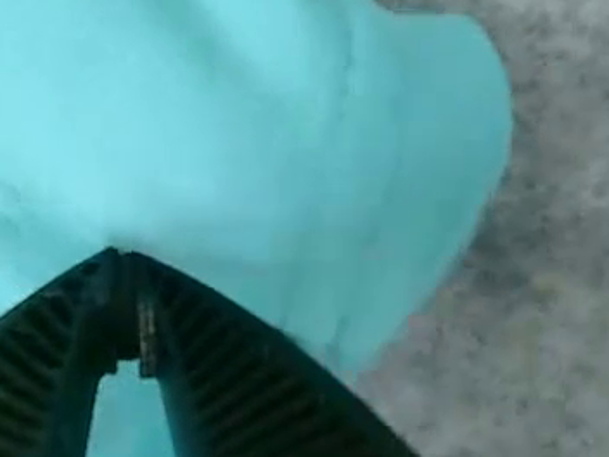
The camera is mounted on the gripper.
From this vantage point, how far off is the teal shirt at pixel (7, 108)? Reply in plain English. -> 10.6 cm from the camera.
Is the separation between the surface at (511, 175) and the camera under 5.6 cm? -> no
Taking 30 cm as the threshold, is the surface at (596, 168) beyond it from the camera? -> no
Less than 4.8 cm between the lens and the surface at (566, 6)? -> no
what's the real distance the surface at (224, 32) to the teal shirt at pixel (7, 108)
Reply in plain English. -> Around 3.2 cm.
